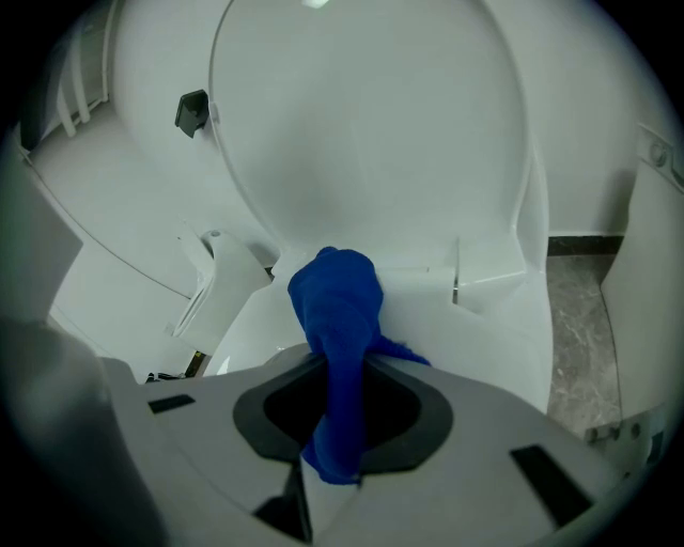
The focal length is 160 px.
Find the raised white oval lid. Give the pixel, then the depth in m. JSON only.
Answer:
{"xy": [363, 128], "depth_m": 0.107}

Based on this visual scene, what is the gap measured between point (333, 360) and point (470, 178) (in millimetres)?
160

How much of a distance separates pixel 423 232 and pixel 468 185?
57 millimetres

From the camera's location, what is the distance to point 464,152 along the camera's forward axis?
0.083 m

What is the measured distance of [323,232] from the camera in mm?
209

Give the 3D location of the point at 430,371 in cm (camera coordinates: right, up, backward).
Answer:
(4.3, -4.9, -6.9)

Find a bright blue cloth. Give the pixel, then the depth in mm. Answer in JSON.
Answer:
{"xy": [336, 311], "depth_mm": 103}

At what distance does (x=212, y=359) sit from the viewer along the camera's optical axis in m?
0.188

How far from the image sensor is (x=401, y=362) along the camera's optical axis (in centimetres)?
8.3

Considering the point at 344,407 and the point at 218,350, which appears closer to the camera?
the point at 344,407

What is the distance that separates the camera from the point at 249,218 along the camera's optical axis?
0.832m

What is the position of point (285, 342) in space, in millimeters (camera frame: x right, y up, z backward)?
(-76, -86, -187)

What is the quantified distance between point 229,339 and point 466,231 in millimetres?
321

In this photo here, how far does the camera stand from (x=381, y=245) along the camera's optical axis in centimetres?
17.6

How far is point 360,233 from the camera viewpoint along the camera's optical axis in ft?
0.596

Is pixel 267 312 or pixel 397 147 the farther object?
pixel 267 312

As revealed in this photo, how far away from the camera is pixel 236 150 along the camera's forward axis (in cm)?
17.9

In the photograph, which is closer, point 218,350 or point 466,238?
point 466,238

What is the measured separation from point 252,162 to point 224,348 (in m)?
0.275
